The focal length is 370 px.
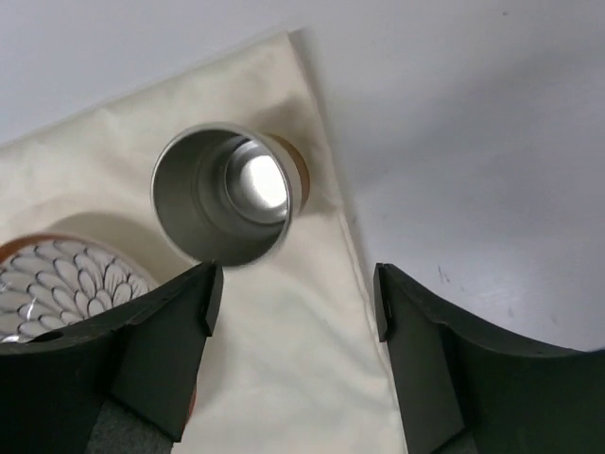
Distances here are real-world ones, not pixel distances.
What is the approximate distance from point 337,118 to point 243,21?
0.089m

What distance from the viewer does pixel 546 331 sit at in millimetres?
256

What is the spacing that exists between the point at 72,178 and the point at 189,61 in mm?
132

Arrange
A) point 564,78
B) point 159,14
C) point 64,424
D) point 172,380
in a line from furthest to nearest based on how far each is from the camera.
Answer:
point 159,14 → point 564,78 → point 172,380 → point 64,424

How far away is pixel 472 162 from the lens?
23.9 centimetres

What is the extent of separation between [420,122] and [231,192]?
0.454 ft

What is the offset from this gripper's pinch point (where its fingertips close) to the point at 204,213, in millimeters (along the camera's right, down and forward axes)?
(-62, -26, 87)

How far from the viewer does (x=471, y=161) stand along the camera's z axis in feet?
0.785

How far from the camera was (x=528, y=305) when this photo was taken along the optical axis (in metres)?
0.254

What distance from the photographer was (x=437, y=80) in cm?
23.2

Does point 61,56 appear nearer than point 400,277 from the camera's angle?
No

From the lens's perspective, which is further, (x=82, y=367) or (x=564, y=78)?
(x=564, y=78)

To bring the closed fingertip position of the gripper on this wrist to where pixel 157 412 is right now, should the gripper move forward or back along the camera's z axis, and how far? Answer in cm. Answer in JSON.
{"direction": "back", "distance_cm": 5.3}

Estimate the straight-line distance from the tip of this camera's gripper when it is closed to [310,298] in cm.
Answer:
13.7

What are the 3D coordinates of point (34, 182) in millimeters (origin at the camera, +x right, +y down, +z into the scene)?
(-222, -34, 294)

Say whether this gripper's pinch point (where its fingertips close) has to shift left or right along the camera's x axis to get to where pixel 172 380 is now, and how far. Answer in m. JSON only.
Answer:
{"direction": "left", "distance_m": 0.034}

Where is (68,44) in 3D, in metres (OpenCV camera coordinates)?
(-0.177, -0.131, 0.267)

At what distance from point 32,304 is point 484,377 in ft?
1.223

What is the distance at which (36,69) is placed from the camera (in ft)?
0.906

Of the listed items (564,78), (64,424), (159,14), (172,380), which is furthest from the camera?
(159,14)

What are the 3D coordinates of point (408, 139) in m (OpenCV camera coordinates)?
(0.064, -0.056, 0.243)

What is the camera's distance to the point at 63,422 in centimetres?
6.3

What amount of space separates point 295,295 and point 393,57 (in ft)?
0.586

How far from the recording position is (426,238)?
0.256 m

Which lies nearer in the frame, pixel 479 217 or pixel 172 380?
pixel 172 380

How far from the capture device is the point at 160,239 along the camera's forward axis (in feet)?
0.929

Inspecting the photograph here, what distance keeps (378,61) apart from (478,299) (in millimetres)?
175
